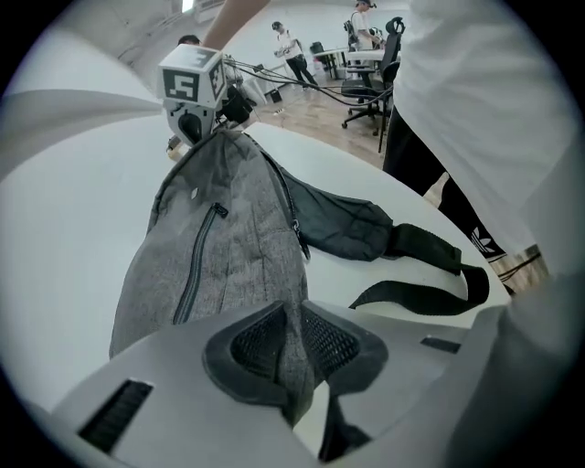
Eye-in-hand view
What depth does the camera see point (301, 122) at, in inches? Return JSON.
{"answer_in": 67.1}
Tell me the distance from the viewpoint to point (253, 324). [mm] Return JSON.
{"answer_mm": 71}
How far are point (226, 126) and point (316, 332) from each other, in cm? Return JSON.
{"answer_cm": 429.0}
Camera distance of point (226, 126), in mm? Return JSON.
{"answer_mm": 2826}
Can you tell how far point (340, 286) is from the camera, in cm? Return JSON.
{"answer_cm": 12.0}
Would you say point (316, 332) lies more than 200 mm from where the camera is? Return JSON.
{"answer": false}
